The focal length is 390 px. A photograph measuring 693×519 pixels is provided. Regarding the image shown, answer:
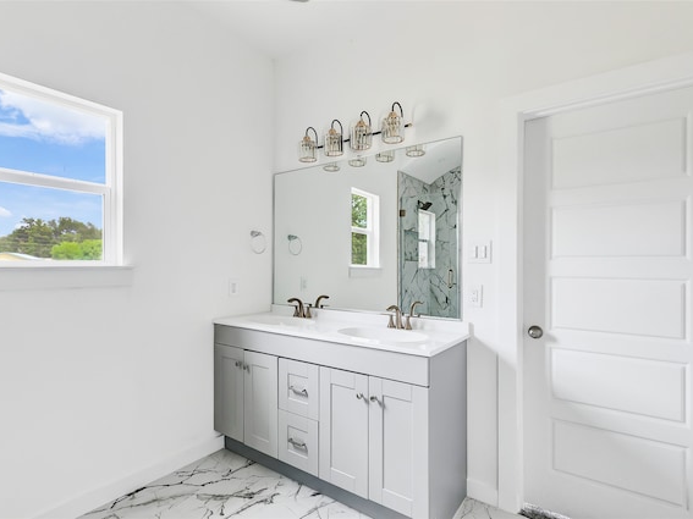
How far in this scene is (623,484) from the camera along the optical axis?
186 cm

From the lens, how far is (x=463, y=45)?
7.17 feet

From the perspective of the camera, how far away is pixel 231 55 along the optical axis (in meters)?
2.71

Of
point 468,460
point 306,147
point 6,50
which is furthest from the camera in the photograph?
point 306,147

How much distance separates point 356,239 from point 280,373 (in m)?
0.97

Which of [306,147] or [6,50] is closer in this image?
[6,50]

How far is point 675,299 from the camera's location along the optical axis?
1.74 metres

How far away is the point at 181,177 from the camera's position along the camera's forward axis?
241cm

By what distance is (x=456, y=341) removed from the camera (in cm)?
201

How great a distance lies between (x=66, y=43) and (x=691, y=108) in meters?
2.88

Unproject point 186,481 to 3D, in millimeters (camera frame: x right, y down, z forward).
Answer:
(-924, 1283, 2242)

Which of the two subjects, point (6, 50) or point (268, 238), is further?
point (268, 238)

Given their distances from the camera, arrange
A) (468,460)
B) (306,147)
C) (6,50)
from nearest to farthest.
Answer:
(6,50), (468,460), (306,147)

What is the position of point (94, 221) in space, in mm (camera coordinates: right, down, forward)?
(-1346, -203, 2066)

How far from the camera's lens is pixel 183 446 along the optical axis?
7.96 ft

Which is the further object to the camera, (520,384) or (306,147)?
(306,147)

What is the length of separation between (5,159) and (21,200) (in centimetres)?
19

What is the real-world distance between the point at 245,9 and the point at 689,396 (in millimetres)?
3110

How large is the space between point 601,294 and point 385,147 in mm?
1434

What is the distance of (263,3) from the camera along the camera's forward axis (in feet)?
7.81

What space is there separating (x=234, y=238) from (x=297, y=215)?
0.49 meters

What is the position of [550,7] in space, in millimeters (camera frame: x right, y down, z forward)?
(993, -1227, 1936)

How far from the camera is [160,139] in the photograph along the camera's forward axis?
7.56 ft
